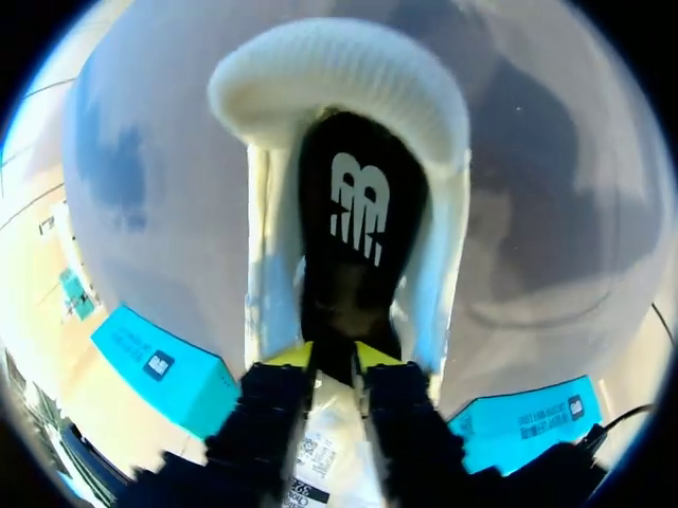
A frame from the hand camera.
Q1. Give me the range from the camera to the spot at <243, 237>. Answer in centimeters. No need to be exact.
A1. 18 centimeters

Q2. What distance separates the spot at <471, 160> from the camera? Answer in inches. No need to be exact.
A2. 5 inches

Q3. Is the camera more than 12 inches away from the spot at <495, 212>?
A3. no

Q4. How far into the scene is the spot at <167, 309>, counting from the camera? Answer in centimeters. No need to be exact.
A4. 28 centimeters

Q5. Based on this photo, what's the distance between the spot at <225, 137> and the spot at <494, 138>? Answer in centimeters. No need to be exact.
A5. 19 centimeters

